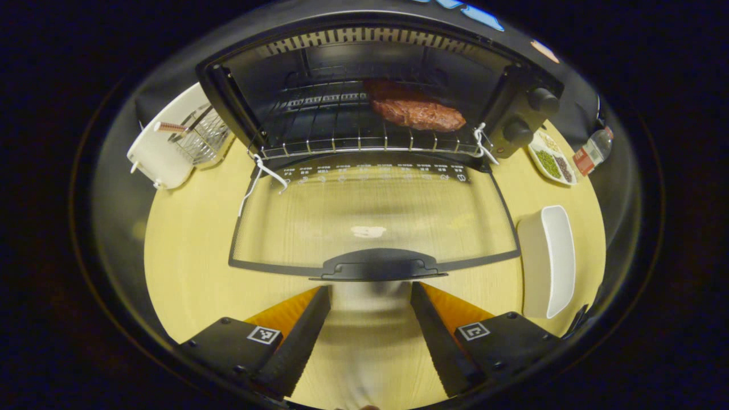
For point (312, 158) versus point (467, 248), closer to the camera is point (467, 248).
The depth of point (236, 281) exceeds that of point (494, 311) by 25 millimetres.
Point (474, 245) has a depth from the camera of 167 millimetres.
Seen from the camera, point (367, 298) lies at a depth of 152 millimetres.
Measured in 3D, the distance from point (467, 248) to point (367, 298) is 117 millimetres.
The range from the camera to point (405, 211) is 186 millimetres.
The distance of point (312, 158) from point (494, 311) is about 291 millimetres.
